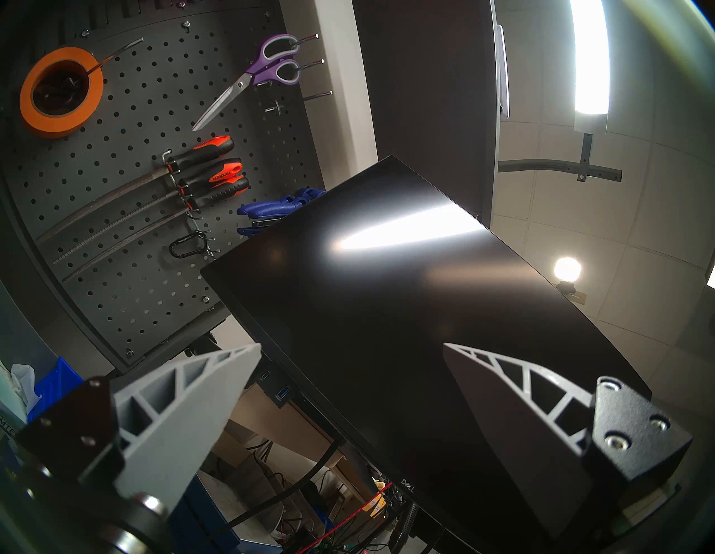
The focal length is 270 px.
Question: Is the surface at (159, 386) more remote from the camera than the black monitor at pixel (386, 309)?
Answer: no

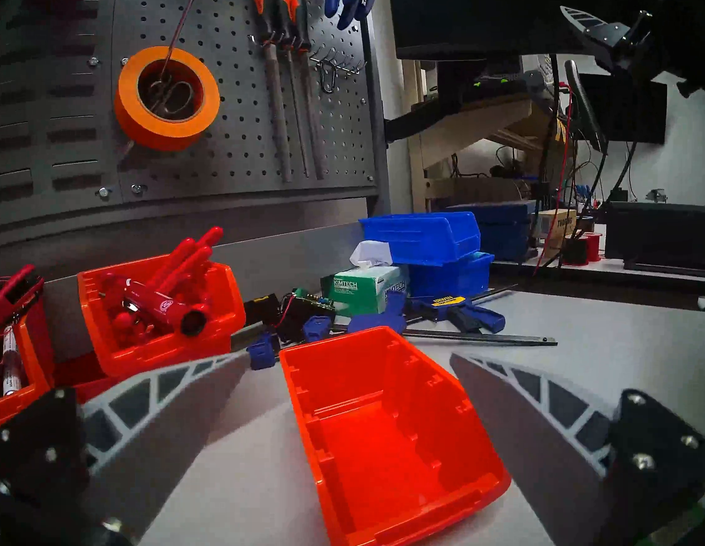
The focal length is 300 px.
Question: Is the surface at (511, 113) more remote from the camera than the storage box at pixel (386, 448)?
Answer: yes

